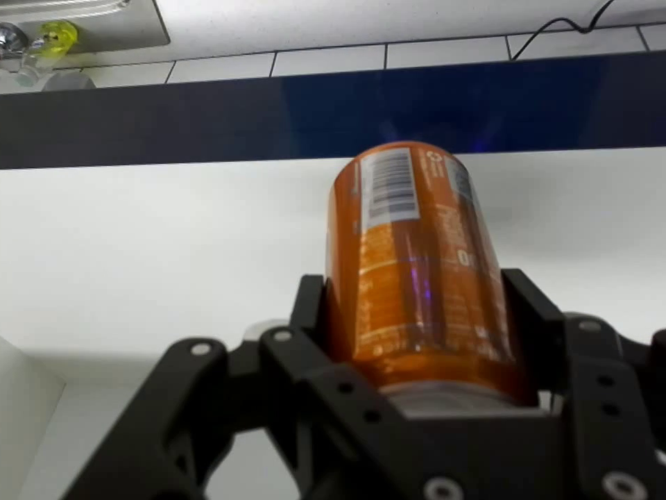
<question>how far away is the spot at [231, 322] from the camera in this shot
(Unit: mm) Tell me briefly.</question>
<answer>397 millimeters.</answer>
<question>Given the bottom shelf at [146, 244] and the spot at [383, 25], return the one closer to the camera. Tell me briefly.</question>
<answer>The bottom shelf at [146, 244], by the look of it.</answer>
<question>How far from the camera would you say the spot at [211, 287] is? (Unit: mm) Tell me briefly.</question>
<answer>359 millimeters.</answer>
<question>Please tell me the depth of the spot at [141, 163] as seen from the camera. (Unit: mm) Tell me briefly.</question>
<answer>About 266 millimeters from the camera.</answer>
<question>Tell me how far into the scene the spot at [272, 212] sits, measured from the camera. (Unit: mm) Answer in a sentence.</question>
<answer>Its depth is about 286 millimeters.</answer>
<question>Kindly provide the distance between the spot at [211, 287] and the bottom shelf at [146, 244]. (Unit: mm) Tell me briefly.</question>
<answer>Best guess: 59 millimeters.</answer>
